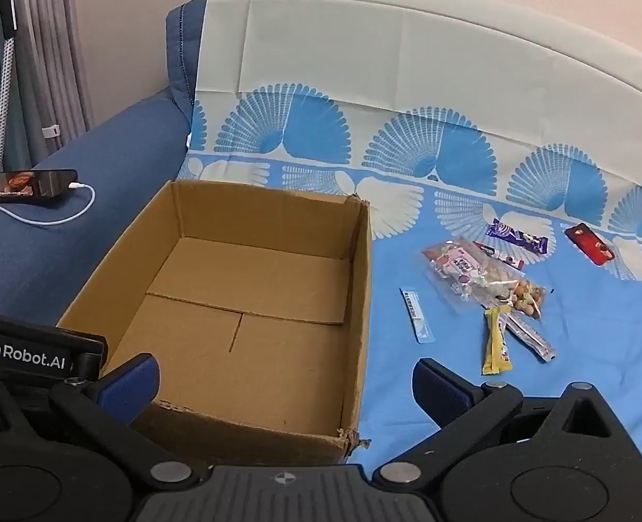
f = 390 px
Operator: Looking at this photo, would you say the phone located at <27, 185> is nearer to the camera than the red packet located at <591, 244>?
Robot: yes
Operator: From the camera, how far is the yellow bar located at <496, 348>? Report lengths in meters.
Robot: It's about 0.456 meters away.
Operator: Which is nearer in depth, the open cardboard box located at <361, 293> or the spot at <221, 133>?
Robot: Pretty sure it's the open cardboard box located at <361, 293>.
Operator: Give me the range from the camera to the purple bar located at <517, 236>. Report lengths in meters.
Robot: It's roughly 0.673 meters from the lens.
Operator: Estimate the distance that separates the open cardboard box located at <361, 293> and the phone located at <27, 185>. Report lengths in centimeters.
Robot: They're about 46.4 centimeters apart.
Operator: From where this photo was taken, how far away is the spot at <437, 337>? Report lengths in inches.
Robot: It's roughly 19.6 inches from the lens.
